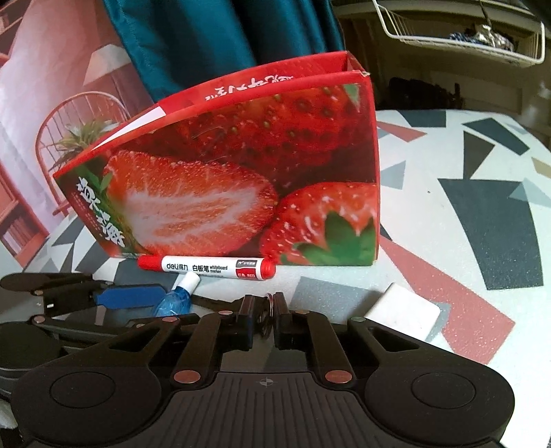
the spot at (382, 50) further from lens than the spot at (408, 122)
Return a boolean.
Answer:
true
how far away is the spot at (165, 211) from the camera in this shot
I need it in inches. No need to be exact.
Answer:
7 inches
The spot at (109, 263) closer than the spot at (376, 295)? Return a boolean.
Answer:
false
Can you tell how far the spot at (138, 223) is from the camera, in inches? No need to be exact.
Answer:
8 inches
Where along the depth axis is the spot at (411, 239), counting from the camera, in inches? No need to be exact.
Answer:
7 inches
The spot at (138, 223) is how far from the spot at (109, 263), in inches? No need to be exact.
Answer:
4 inches
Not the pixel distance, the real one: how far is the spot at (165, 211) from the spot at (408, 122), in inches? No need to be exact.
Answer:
15 inches
